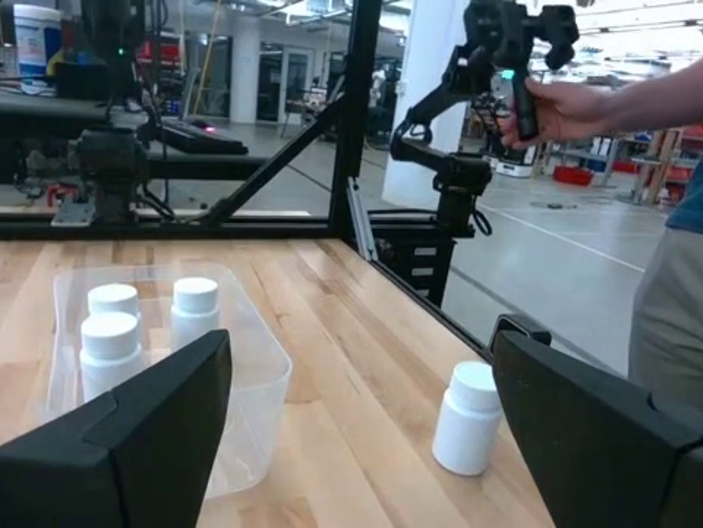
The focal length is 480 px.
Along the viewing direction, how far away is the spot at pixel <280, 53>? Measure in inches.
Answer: It's 116.6 in away.
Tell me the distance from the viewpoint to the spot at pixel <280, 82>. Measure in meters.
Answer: Close to 3.012 m.
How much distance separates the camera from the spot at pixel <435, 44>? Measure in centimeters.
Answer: It's 286.5 cm away.
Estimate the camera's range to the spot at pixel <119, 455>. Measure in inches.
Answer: Roughly 2.2 in.
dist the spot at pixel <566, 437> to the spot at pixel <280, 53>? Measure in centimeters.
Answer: Looks like 321.8 cm.
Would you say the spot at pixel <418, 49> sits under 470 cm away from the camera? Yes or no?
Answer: yes
